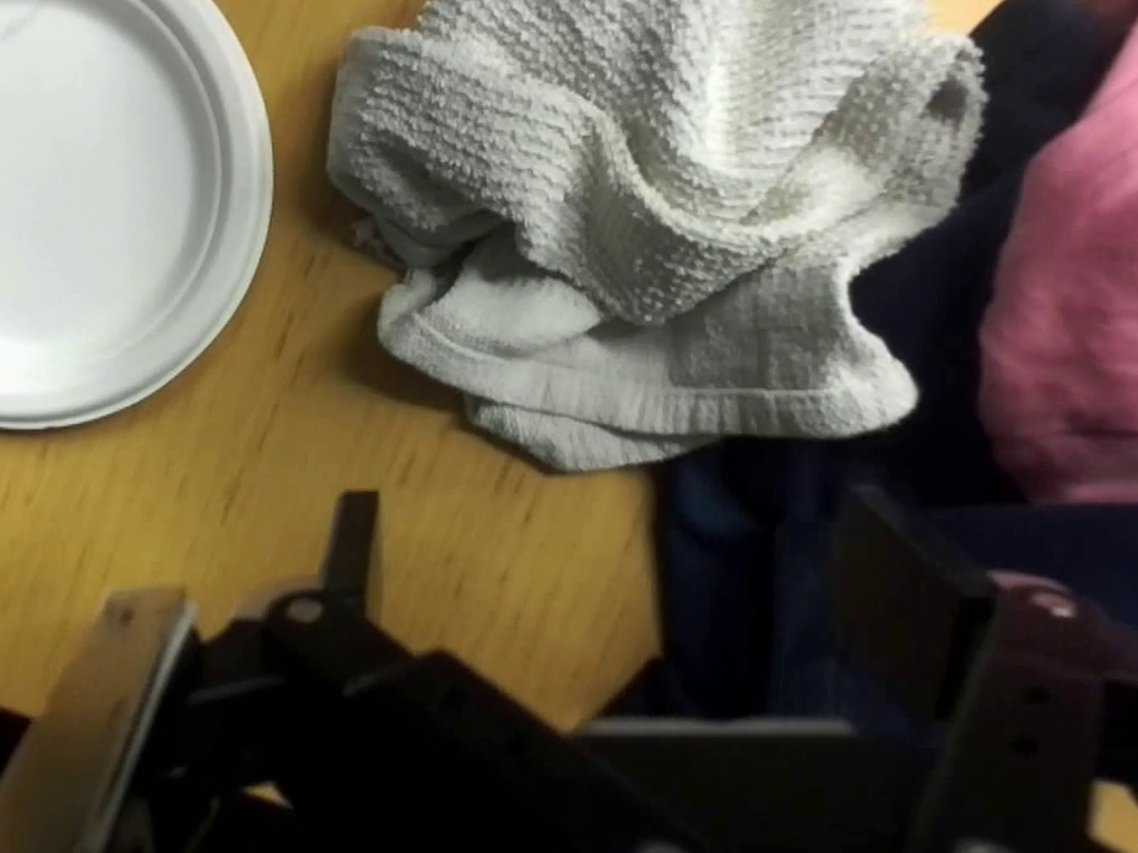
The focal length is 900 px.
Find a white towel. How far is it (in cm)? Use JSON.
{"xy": [676, 150], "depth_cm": 23.9}
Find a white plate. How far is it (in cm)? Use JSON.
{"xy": [16, 178], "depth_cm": 31.7}
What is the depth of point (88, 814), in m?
0.080
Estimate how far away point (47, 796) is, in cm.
8.2
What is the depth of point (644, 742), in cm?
9.2
